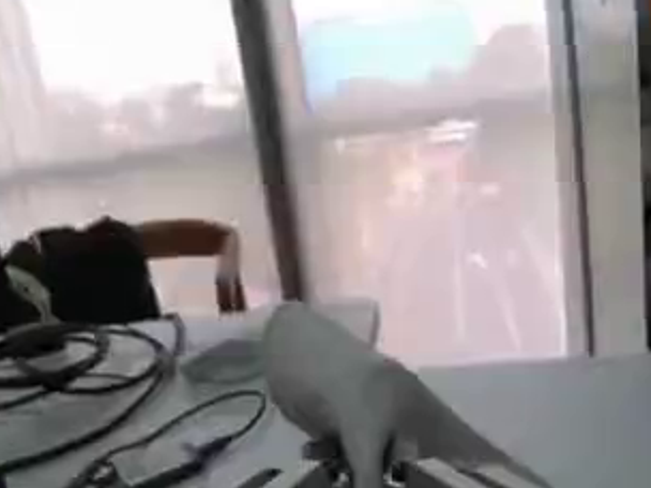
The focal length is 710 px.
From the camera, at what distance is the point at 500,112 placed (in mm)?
1657

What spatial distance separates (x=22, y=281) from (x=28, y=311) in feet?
0.23

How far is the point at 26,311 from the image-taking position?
1.49 metres

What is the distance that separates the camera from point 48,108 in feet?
6.29

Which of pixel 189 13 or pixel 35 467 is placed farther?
pixel 189 13

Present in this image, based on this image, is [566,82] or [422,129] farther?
[422,129]

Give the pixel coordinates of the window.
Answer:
[444,112]

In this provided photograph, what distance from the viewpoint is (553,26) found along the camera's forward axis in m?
1.55

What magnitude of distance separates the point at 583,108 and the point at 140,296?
3.514 ft

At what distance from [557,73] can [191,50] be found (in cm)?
88.8

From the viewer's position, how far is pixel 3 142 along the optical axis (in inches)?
77.50

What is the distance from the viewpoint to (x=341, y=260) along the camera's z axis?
6.050 feet

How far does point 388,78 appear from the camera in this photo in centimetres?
170.1

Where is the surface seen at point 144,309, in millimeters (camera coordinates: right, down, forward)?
(-437, 159, 1694)

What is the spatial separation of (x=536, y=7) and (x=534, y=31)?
4.9cm

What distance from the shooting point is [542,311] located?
174.7 centimetres

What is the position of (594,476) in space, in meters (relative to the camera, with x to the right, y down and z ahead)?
(0.169, 0.147, 0.439)

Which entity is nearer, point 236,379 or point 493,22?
point 236,379
